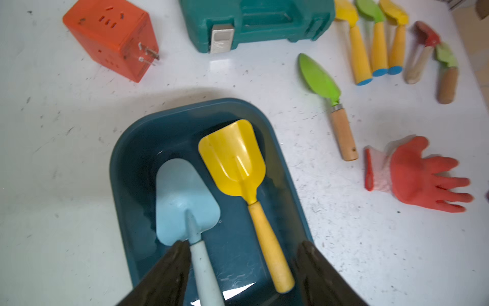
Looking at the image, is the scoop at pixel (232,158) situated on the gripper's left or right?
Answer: Left.
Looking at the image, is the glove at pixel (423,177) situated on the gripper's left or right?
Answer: Right.
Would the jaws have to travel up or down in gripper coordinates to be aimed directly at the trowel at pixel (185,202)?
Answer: Down.
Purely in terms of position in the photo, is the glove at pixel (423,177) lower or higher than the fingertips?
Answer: Higher.
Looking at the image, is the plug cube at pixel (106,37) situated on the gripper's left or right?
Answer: Left.
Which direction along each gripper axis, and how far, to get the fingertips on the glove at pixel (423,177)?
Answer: 322 mm to the right, 88 mm down and 190 mm forward.
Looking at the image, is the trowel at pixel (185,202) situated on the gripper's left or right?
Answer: Left.
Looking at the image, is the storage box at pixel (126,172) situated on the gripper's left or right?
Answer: Left.
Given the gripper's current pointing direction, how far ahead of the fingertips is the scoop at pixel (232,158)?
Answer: 127 mm.
